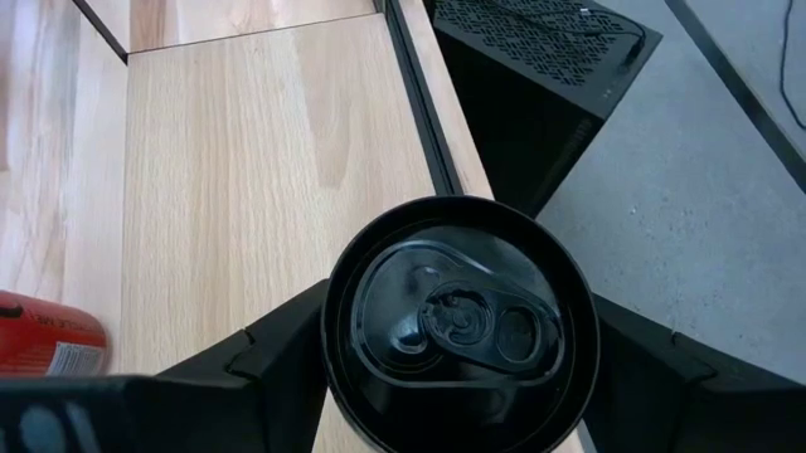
> To help someone find the red can at column 52, row 335, should I tell them to look left of the black lid at column 460, row 334 in the image?
Options: no | yes
yes
> If the red can at column 52, row 335 were slid straight up to the top edge of the photo, would it still be in the left half?
Options: yes | no
yes
> Suppose the light wood board at column 63, row 71 gets nudged to the left in the picture; would it end up more centred?
Options: no | yes
no
> After a vertical flip (top swapped with bottom), which half of the image would the part of the light wood board at column 63, row 71 be in, right or left?
Options: left | right
left
